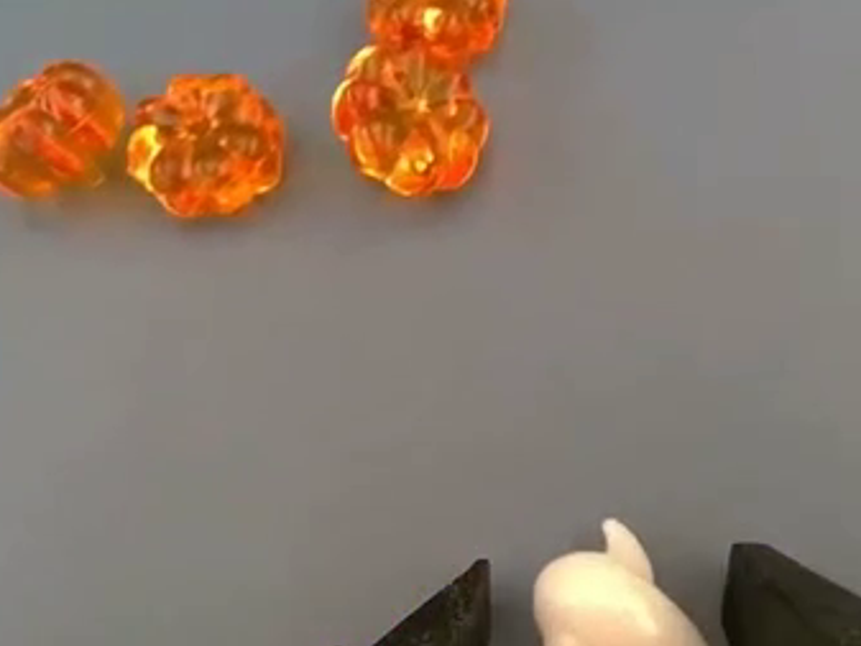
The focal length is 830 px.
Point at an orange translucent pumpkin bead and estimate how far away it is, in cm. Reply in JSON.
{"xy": [39, 141], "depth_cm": 12.6}
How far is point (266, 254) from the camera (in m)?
0.134
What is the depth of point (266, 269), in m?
0.133
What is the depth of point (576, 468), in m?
0.122
